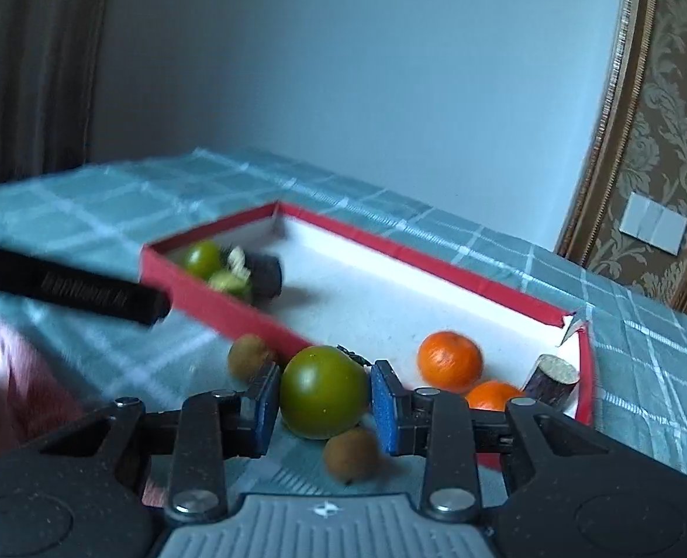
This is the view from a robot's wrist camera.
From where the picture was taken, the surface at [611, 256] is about 81.1cm away.
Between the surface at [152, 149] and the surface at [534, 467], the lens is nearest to the surface at [534, 467].
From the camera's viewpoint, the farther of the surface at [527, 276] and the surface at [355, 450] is the surface at [527, 276].
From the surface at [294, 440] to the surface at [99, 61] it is 115.5cm.
